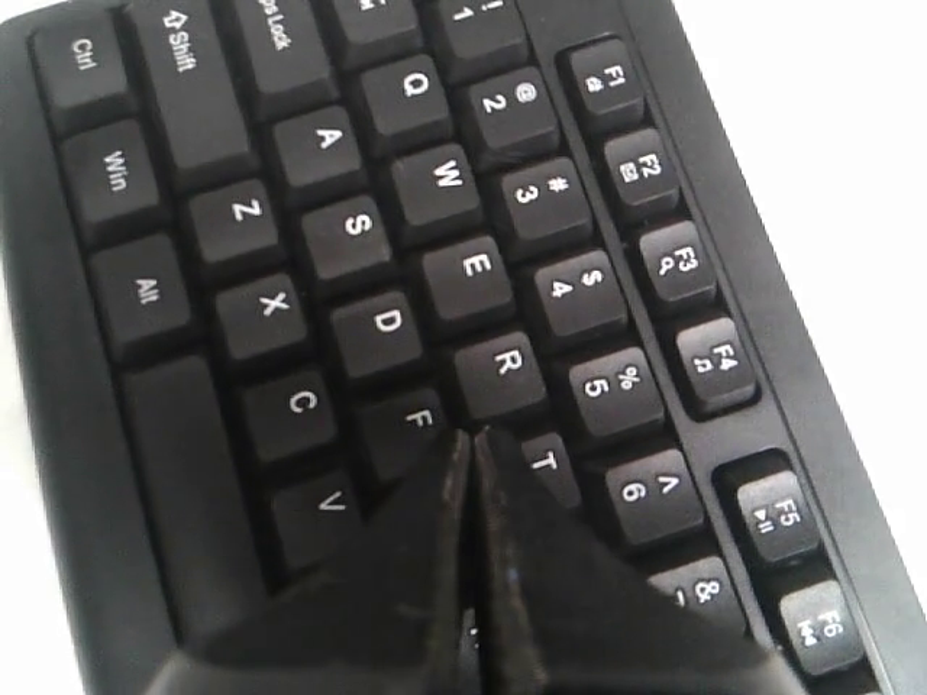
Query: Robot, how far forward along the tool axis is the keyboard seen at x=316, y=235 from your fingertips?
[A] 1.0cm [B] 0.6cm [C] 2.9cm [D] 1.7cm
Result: C
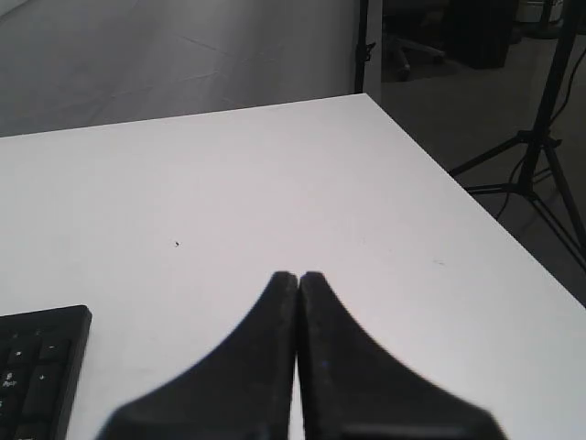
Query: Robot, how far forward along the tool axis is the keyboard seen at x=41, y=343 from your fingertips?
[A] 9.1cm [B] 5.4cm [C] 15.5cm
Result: C
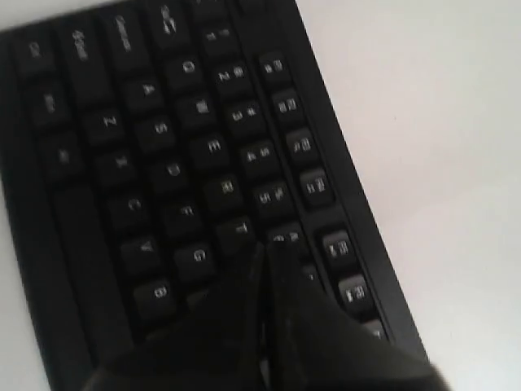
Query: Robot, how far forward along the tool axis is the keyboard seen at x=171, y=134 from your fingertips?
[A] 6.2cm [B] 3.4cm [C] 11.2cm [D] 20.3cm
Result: A
